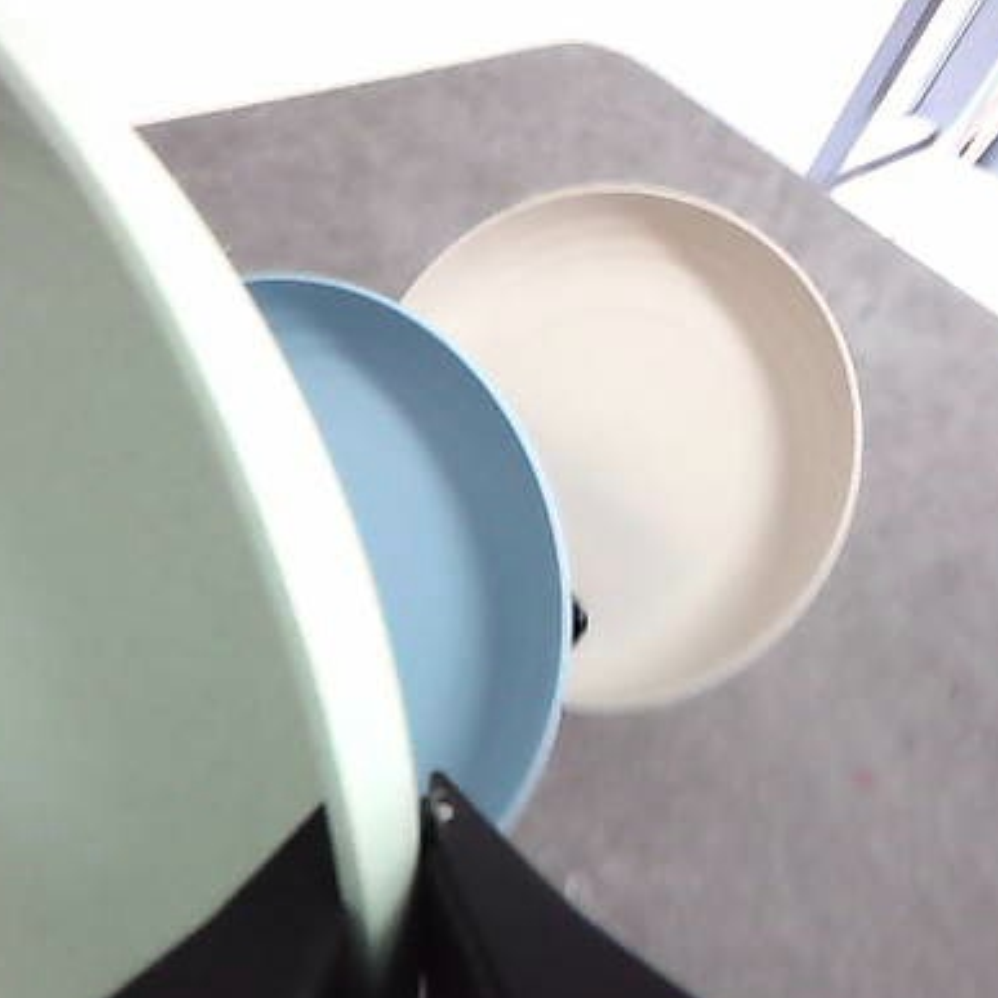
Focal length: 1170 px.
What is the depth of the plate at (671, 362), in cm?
45.4
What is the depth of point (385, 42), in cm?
79.0
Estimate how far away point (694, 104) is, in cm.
92.0
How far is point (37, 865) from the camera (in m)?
0.192
